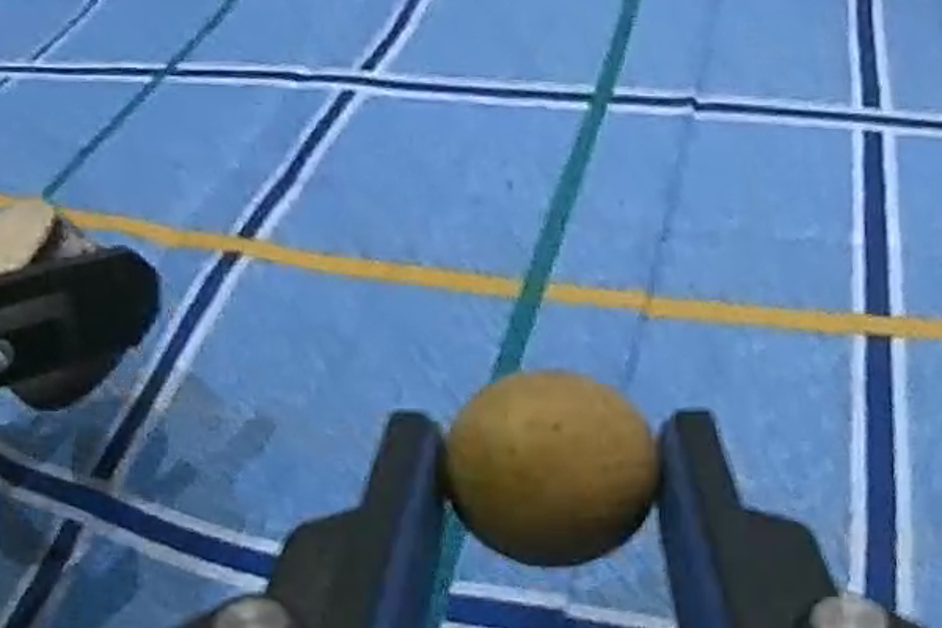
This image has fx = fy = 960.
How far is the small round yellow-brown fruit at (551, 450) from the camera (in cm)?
11.8
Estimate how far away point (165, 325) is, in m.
0.216
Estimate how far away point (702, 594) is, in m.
0.086
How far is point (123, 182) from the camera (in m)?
0.266
